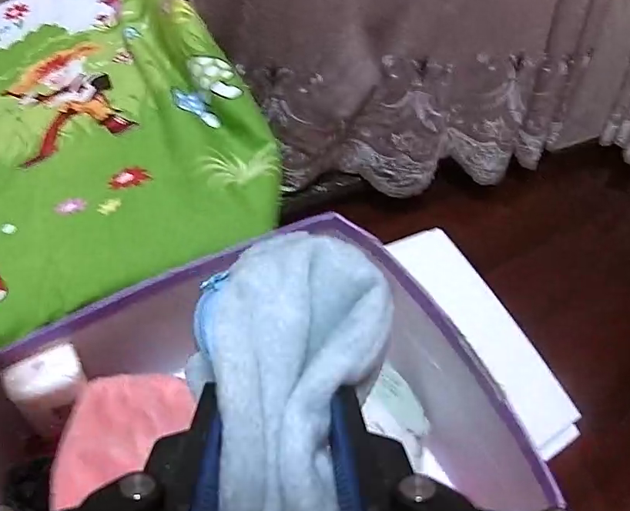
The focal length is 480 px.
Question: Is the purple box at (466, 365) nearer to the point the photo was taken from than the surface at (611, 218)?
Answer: yes

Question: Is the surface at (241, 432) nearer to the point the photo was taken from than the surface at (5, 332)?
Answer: yes

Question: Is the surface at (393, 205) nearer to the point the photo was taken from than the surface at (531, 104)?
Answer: no

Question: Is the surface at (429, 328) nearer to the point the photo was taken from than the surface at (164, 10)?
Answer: yes

